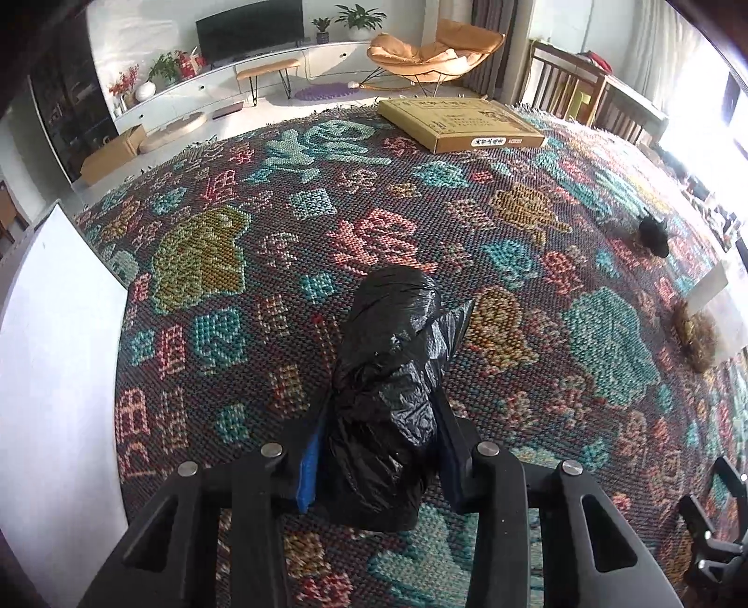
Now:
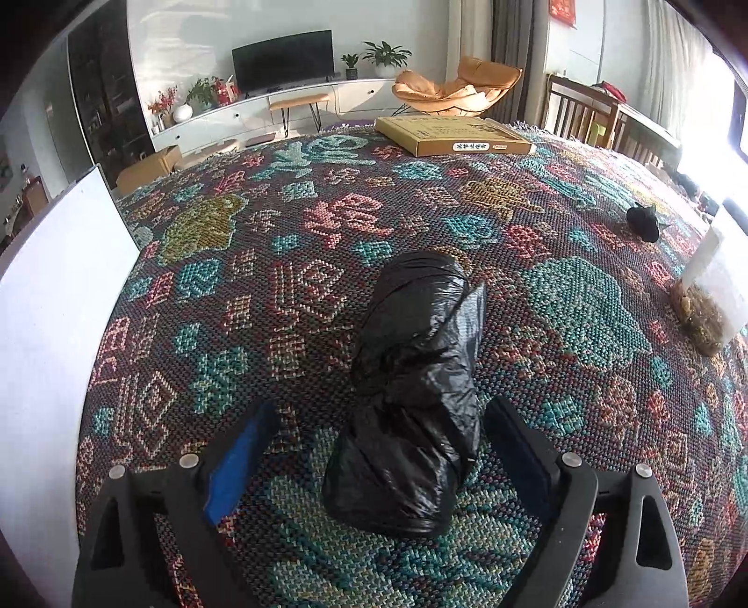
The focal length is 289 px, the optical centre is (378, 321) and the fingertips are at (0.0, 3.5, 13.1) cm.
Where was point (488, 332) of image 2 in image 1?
[541, 387]
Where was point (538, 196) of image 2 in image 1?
[563, 209]
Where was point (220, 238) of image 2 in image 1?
[230, 276]
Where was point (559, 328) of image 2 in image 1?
[594, 372]
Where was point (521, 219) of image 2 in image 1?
[553, 243]
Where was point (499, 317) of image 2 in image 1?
[549, 370]
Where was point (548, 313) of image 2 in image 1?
[585, 358]
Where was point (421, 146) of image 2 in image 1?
[441, 143]
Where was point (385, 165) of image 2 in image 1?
[403, 166]
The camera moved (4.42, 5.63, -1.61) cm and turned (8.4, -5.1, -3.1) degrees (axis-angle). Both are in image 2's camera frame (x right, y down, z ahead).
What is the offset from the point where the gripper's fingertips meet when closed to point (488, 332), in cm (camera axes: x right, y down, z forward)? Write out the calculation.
Same point in image 1: (541, 387)
Lens distortion: too large to triangulate
Estimated depth: about 14.0 cm
Right of the camera: about 5.6 cm
Down from the camera: about 0.6 cm
Offset = (right, down, depth) - fingertips = (5.6, 0.6, 14.0) - (0.0, 3.5, 13.1) = (5.6, -2.9, 0.9) cm
Between the fingers? no
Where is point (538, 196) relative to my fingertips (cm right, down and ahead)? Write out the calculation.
Same point in image 1: (563, 209)
Lens distortion: noticeable, but triangulation still works here
Without the rotation = (563, 209) rotated by (-8.4, 5.1, 3.1) degrees = (597, 261)
Disparity in y = 261 - 196 = 65 px
Pixels from centre = 261 - 321 = -60 px
Depth = (focal length * move down - pixels from centre * move ahead) / disparity = (289 * 5.63 - (-60) * (-1.61)) / 65 = (1627.07 - 96.6) / 65 = 1530.47 / 65 = 23.5 cm
Right of the camera: about 15.9 cm
Down from the camera: about -12.3 cm
Offset = (right, down, depth) - fingertips = (15.9, -12.3, 23.5) - (0.0, 3.5, 13.1) = (15.9, -15.8, 10.4) cm
Between the fingers? no
